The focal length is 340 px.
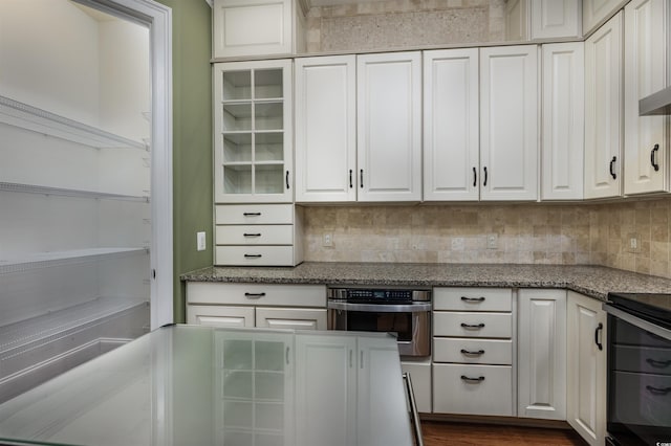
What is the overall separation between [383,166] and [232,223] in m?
1.18

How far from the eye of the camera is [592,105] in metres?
2.17

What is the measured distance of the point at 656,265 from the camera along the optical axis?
202 cm

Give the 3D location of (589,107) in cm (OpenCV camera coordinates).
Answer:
(163, -74, 220)

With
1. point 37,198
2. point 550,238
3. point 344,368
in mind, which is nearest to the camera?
point 344,368

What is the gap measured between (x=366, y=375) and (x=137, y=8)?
2.25 metres

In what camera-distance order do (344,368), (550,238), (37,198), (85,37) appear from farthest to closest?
(550,238), (85,37), (37,198), (344,368)

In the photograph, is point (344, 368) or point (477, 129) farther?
point (477, 129)

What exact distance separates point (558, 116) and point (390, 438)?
7.90ft

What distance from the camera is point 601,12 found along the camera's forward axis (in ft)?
6.75

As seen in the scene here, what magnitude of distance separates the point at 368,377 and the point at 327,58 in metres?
2.20

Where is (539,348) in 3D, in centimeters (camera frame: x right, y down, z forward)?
(119, 73, 200)

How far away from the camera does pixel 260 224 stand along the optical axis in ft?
8.27

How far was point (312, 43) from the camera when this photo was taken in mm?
2846

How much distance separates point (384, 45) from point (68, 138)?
228 cm

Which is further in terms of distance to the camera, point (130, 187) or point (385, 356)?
point (130, 187)

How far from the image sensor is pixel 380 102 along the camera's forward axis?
241cm

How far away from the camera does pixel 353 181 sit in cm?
243

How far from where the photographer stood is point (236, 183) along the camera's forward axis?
2.63m

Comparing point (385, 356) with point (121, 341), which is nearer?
point (385, 356)

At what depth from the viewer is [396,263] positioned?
2723 mm

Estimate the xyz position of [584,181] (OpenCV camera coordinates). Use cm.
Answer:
(163, -27, 225)

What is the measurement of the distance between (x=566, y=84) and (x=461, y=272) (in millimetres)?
1425
